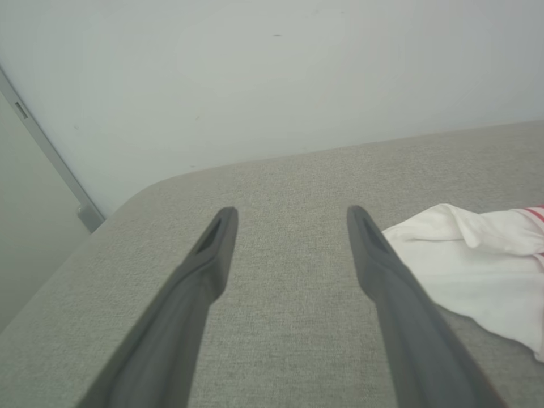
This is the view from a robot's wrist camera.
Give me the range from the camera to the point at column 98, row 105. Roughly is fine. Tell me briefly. Around 64 cm.
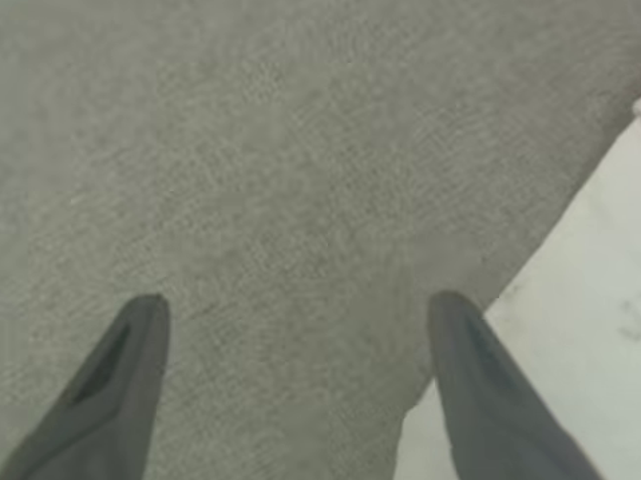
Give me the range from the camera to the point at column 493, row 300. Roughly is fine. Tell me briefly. Around 18 cm.
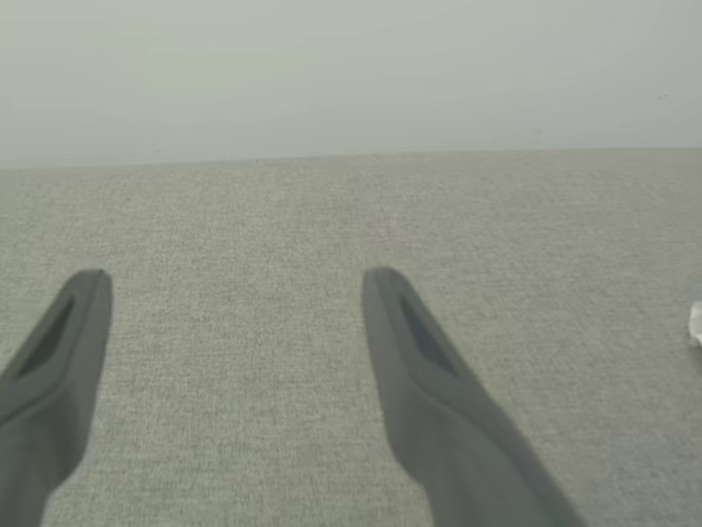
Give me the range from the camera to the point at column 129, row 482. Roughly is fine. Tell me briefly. Around 21 cm.
